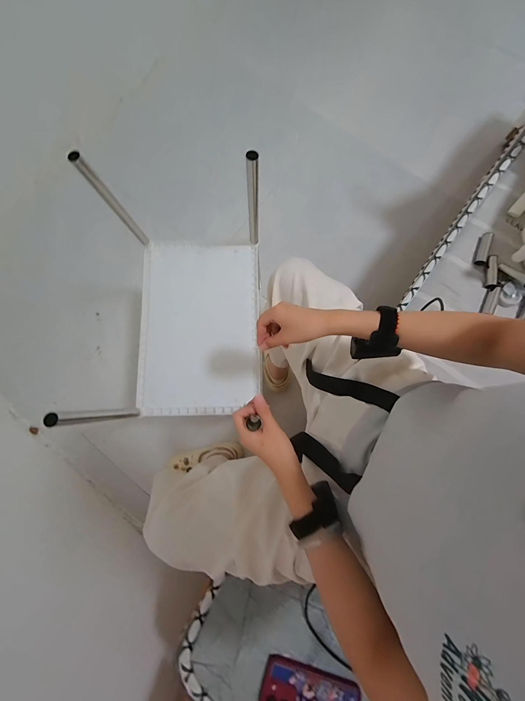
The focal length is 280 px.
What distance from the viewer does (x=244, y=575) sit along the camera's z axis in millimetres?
447

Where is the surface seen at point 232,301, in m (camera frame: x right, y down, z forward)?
(-0.075, -0.119, 0.685)

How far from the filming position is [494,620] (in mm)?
146

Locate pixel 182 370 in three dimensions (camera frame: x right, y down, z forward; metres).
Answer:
(-0.185, 0.047, 0.647)

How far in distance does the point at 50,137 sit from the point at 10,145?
0.179m

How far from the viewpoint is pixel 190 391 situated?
2.127 ft

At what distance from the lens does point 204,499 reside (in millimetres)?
494

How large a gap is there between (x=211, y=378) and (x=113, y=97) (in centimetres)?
142.4

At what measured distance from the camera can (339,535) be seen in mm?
344

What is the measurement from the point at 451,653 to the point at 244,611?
1.568 ft

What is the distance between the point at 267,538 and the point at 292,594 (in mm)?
150

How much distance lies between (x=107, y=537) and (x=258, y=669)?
22.40 inches

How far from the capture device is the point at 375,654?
26.7cm

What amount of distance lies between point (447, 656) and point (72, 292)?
1.298 metres

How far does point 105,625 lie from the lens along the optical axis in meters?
0.619

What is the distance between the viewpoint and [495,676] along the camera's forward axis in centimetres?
13.7

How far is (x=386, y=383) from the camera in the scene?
0.461 meters

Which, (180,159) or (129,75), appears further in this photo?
(180,159)

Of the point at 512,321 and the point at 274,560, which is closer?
the point at 512,321

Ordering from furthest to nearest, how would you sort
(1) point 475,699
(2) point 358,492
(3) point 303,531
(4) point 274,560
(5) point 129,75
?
(5) point 129,75 → (4) point 274,560 → (3) point 303,531 → (2) point 358,492 → (1) point 475,699

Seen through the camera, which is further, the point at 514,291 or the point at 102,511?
the point at 102,511

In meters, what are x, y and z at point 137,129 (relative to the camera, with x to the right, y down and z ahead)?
(-0.596, -1.049, 1.325)

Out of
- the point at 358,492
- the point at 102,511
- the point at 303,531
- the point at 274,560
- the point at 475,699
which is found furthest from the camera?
the point at 102,511
